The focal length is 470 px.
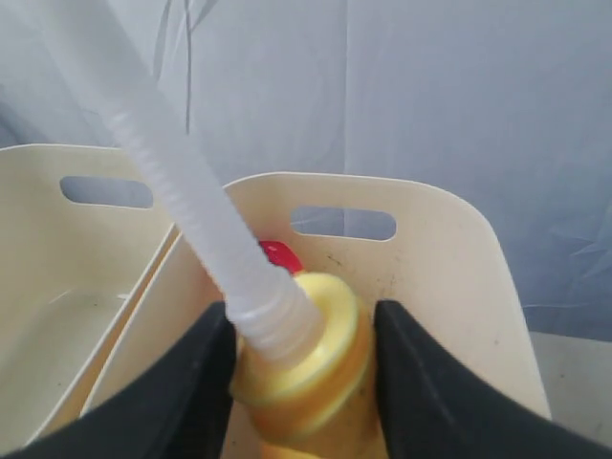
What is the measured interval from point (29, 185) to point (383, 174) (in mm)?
312

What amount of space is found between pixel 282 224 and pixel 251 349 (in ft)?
0.774

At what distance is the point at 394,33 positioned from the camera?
391 mm

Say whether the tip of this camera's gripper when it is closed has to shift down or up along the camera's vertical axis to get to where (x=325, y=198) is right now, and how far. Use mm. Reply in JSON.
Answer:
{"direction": "up", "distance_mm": 40}

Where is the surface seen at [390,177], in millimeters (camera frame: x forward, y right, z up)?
(476, 87, 33)

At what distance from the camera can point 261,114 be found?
47.1 centimetres

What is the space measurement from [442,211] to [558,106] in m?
0.175

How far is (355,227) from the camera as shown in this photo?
0.499 metres

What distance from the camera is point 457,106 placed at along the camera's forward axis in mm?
415

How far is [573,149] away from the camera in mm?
411

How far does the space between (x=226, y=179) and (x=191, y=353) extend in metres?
0.452

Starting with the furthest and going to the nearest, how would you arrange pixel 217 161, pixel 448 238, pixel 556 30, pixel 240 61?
pixel 217 161, pixel 240 61, pixel 556 30, pixel 448 238

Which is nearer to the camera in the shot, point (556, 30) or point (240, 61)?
point (556, 30)

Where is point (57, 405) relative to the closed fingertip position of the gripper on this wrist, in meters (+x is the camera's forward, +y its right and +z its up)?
(0.066, -0.096, -0.045)

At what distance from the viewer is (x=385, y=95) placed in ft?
1.397

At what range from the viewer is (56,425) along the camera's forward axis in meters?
0.182

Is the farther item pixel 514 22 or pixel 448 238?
pixel 514 22

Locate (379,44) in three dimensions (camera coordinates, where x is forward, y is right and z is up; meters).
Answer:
(0.400, 0.063, 0.140)

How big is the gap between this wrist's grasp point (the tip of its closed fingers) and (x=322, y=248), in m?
0.233

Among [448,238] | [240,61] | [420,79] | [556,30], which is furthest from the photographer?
[240,61]

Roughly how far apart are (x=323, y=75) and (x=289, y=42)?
41 mm

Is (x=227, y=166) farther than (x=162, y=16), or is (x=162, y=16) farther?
(x=227, y=166)

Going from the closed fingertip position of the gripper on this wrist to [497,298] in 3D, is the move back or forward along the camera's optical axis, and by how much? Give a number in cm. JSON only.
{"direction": "forward", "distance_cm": 12.1}

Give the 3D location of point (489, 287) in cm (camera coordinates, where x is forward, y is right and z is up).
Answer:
(25.1, 9.8, -4.1)

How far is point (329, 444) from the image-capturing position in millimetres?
104

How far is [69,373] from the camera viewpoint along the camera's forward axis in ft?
1.182

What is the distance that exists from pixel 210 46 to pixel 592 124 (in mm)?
339
